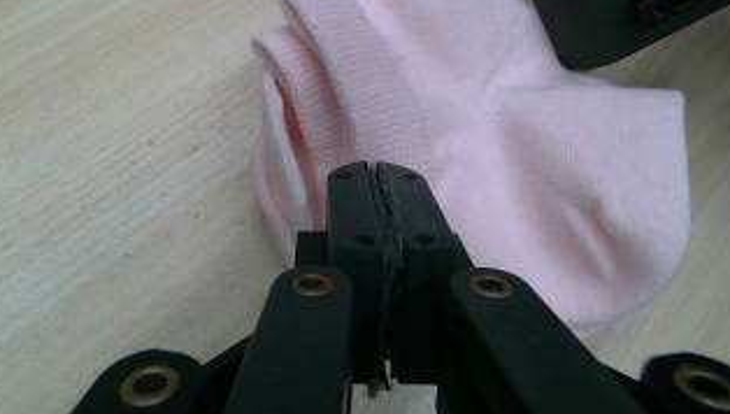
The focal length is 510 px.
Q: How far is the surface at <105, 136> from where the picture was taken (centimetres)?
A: 12.0 centimetres from the camera.
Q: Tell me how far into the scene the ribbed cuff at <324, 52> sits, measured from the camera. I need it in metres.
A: I'd estimate 0.092 metres.
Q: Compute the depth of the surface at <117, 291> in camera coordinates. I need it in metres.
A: Looks like 0.108 metres.
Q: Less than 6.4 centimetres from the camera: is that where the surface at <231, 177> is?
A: No.
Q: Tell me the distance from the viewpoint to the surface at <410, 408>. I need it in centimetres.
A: It's 11.3 centimetres away.
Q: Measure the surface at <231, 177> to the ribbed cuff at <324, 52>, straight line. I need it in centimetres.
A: The distance is about 4.6 centimetres.
